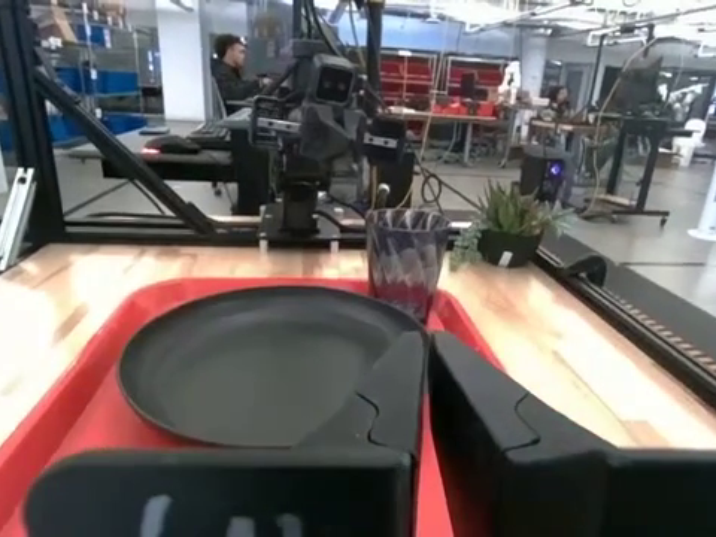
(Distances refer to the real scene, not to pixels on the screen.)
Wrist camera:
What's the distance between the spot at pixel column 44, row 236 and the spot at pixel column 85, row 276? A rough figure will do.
15 cm
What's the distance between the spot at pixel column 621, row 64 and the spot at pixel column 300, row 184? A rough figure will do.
476 cm
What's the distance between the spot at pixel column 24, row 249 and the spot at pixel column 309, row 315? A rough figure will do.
45 cm
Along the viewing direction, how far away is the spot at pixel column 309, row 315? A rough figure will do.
48 cm
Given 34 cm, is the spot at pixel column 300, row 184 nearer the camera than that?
No
